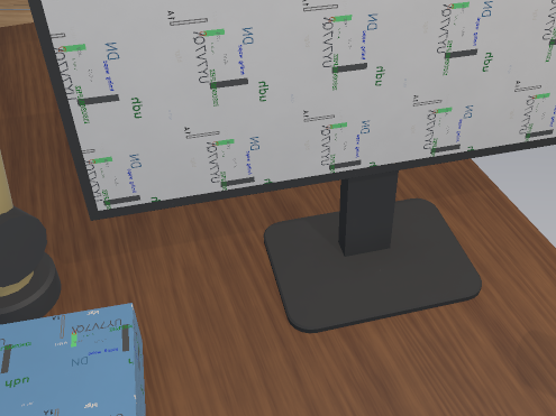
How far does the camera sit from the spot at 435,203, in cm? 83.6 centimetres.
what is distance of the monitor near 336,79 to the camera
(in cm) 58.9 centimetres.
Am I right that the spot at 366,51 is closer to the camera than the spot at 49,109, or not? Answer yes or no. Yes.
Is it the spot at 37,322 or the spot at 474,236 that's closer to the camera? The spot at 37,322.
